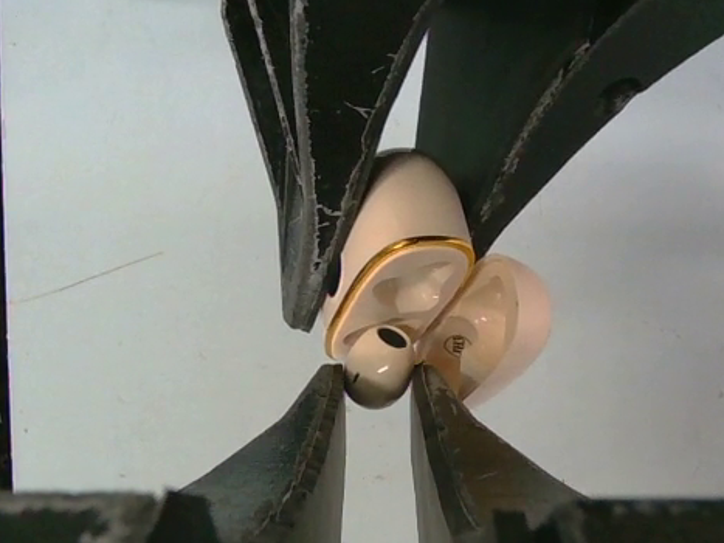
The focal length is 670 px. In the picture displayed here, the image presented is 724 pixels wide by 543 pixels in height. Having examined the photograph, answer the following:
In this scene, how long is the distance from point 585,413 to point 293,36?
1.270 feet

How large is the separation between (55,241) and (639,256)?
1.203 ft

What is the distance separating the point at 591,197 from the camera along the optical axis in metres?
0.450

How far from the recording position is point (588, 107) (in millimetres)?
115

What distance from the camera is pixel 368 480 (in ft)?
1.234

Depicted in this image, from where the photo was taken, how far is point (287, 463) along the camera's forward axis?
0.088 meters

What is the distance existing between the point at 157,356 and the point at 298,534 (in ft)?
1.004

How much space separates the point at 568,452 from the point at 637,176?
0.199 metres

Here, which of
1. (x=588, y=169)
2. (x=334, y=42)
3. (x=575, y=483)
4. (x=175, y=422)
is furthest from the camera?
(x=588, y=169)

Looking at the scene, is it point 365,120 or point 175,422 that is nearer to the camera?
point 365,120

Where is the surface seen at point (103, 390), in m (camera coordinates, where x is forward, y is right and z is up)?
(0.336, -0.130, -0.060)

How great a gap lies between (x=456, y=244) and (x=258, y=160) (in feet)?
0.879

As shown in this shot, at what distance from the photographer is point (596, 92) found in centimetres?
11.2

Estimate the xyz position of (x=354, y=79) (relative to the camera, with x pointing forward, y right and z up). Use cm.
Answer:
(10.5, -0.1, 3.0)

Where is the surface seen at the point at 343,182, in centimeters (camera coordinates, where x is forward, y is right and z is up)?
(12.3, -0.3, 1.6)

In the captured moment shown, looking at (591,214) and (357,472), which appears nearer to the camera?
(357,472)

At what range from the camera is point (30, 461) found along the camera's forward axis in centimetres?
32.1

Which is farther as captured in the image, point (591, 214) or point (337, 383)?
point (591, 214)

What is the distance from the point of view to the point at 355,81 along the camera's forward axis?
105 millimetres

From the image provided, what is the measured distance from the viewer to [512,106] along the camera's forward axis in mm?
120

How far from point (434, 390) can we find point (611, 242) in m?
0.369

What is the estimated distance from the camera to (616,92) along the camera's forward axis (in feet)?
0.372

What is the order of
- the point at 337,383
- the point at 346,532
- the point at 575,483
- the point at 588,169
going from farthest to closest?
the point at 588,169 > the point at 575,483 > the point at 346,532 > the point at 337,383
